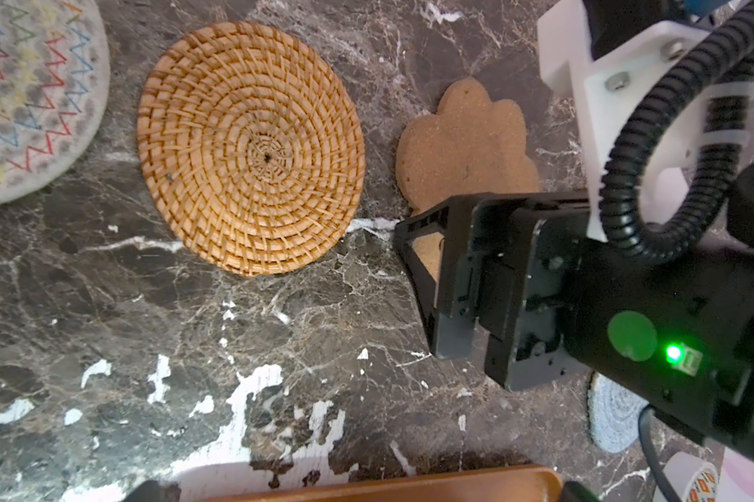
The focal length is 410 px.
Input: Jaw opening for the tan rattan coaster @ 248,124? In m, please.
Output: Approximately 0.104 m
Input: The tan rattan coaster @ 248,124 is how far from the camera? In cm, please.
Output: Approximately 18.5 cm
